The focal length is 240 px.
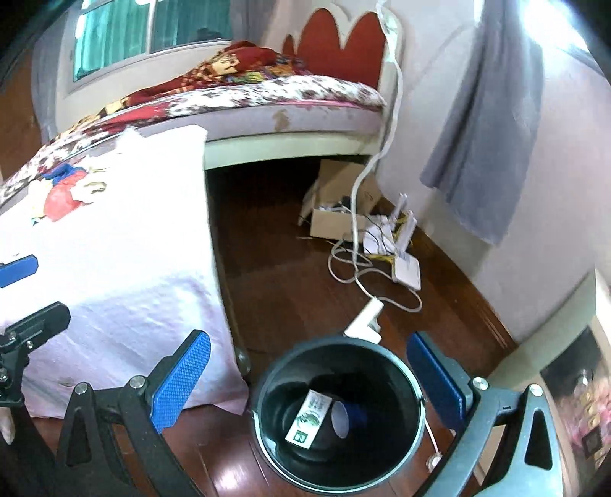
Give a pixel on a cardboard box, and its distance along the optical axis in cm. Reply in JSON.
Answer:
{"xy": [332, 221], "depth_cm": 82.1}

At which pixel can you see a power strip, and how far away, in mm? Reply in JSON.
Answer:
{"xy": [366, 317], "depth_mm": 577}

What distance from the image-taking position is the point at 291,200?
106.0 centimetres

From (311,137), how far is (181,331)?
76.4 centimetres

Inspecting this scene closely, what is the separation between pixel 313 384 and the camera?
0.442 meters

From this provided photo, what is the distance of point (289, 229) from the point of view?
2.965ft

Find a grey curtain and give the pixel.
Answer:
(488, 126)

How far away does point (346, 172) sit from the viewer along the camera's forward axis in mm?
955

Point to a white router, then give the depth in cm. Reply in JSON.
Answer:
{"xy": [406, 267], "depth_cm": 75.0}

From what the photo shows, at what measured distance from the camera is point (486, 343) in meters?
0.591

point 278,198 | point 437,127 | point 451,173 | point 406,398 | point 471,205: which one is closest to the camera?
point 406,398

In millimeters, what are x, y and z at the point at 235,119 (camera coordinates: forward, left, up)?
(597, 221, 439)

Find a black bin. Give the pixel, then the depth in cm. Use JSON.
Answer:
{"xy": [338, 413], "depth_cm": 43.5}

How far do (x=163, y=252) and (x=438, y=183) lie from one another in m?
0.672

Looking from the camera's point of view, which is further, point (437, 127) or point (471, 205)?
point (437, 127)

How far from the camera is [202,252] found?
185 mm

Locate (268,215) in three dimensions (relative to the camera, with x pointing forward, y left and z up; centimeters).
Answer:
(95.9, 16.3, 20.3)

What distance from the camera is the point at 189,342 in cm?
9.1

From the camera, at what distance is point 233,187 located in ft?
3.627

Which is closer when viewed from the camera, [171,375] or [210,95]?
[171,375]

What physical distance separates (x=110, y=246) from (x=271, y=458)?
29.5 cm

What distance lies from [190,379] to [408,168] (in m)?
0.968
